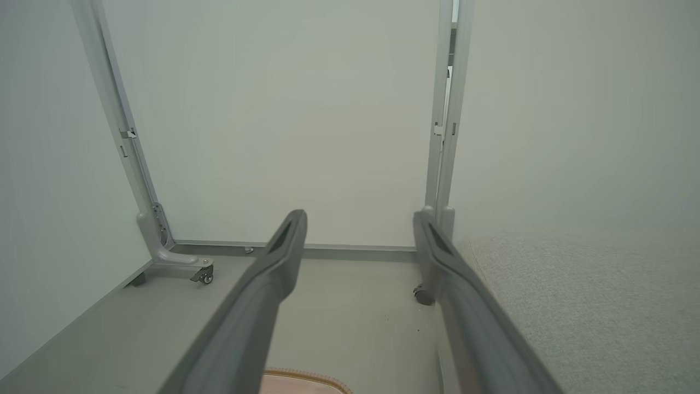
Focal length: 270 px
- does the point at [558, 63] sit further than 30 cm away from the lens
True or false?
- True
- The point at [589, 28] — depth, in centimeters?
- Roughly 63.4 cm
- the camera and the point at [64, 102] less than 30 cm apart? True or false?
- False
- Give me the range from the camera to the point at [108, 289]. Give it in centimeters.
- Roughly 74.7 cm
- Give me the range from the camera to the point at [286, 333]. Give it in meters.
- Roughly 0.712 m
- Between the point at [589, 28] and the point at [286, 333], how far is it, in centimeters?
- Roughly 110.2 cm
